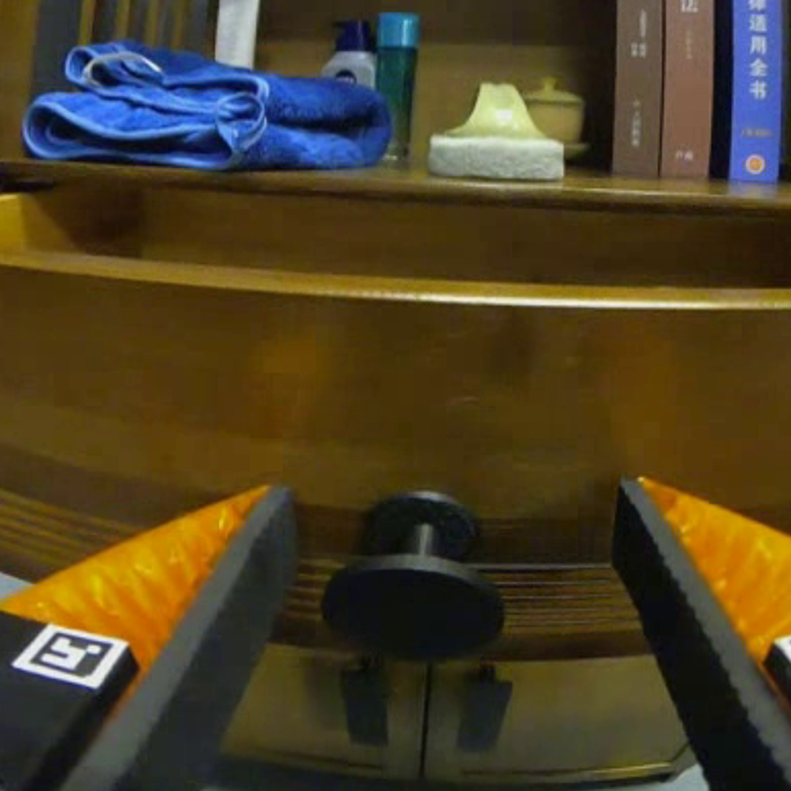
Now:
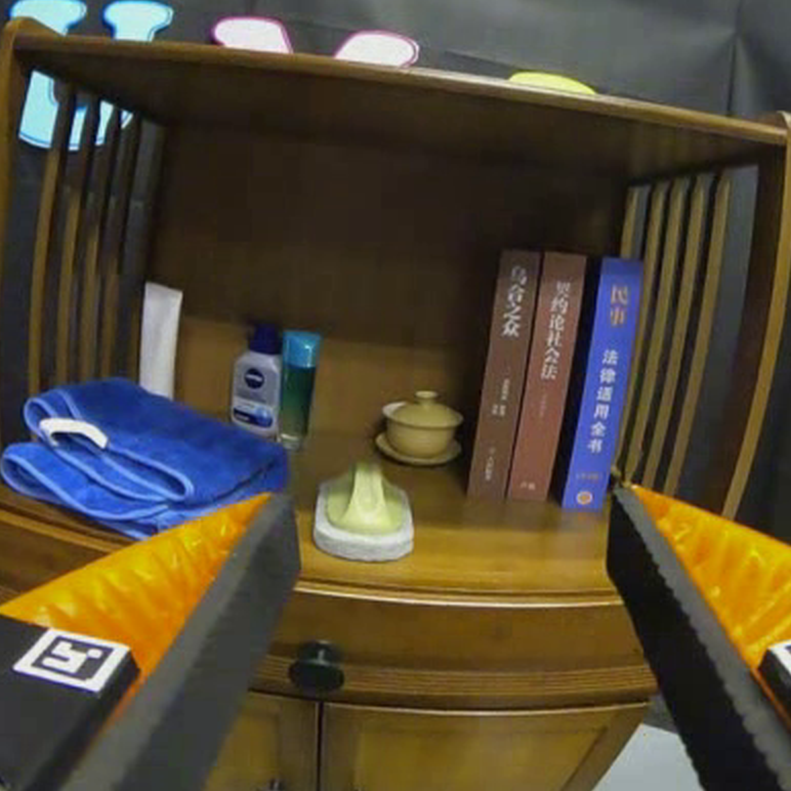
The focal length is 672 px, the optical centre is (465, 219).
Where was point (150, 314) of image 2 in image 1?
[225, 22]
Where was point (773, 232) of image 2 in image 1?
out of view
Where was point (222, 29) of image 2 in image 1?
out of view
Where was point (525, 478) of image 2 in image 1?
[680, 145]
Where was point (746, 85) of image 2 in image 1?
out of view
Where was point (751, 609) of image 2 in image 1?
on the gripper
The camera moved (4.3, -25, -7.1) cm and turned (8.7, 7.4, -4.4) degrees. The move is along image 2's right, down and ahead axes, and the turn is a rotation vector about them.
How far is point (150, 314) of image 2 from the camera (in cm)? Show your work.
Same point in image 1: (225, 22)
Lens distortion: too large to triangulate
Estimated depth ≈ 62.8 cm
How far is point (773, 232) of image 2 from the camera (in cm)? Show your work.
Same point in image 1: out of view, so can't triangulate
Estimated depth ≈ 42.0 cm
